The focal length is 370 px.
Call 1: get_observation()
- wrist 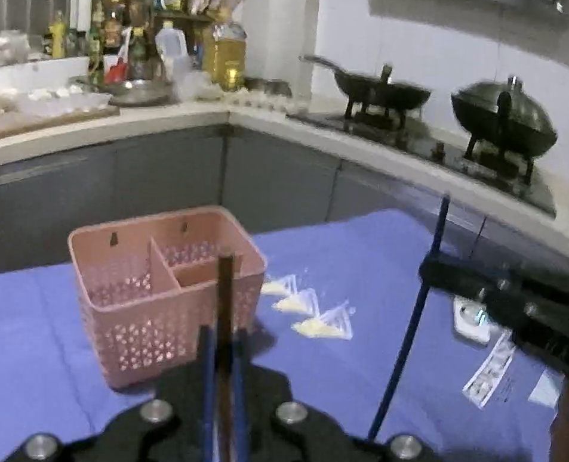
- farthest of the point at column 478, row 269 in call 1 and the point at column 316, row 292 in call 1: The point at column 316, row 292 in call 1.
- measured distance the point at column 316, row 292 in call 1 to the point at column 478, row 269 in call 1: 32 cm.
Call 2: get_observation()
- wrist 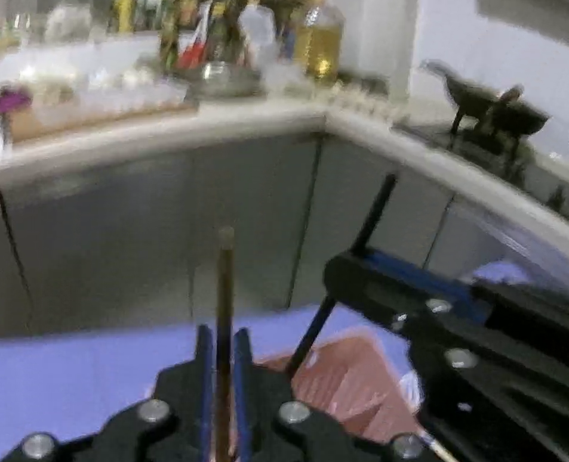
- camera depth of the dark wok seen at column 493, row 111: 71 cm.
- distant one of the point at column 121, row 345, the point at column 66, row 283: The point at column 66, row 283.
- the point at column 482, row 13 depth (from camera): 91 cm.
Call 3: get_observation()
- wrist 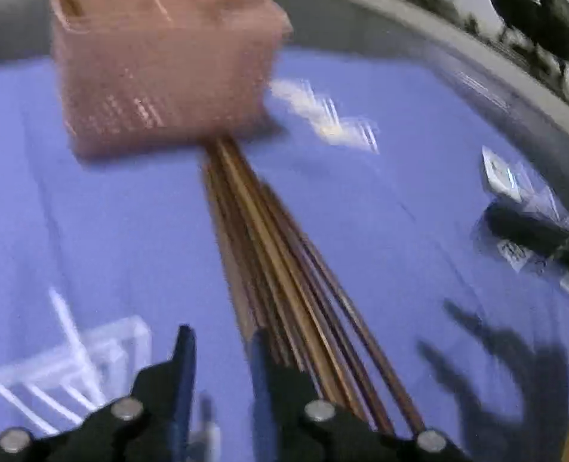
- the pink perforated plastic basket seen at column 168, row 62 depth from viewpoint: 21 cm.
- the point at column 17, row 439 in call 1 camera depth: 20 cm.
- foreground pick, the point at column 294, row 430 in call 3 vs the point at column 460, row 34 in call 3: The point at column 294, row 430 in call 3.
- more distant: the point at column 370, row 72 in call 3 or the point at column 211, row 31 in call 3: The point at column 370, row 72 in call 3.
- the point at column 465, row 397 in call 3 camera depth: 21 cm.
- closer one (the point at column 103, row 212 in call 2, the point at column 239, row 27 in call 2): The point at column 103, row 212 in call 2.
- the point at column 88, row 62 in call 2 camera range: 88 cm.
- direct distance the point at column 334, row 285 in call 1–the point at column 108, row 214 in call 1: 61 cm.
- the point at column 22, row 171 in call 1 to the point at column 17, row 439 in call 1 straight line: 59 cm.
